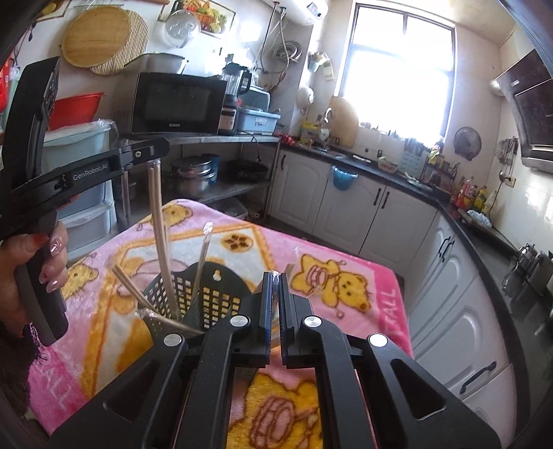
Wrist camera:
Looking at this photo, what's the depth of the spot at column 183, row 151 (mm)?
The camera is separated from the spot at column 183, row 151 by 1256mm.
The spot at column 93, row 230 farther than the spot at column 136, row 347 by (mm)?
How much farther the spot at column 93, row 230 is than the spot at column 136, row 347 from the camera: 392mm.
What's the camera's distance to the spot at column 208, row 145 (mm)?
The spot at column 208, row 145 has a depth from the camera of 1429mm.
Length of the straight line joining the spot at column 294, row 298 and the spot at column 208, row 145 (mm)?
The direct distance between the spot at column 294, row 298 and the spot at column 208, row 145 works out to 1553mm.
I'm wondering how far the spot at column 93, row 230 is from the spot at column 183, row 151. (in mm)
The vector from the spot at column 183, row 151 to the spot at column 93, row 230 has a length of 818mm.
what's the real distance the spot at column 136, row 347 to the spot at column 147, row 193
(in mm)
The distance from the spot at column 136, row 347 to the spot at column 147, row 193 is 988mm.
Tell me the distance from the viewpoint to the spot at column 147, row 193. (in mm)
The z-distance from the camera to the spot at column 147, row 193 is 1025mm.
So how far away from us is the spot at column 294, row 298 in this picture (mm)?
Looking through the camera, the spot at column 294, row 298 is about 100mm away.
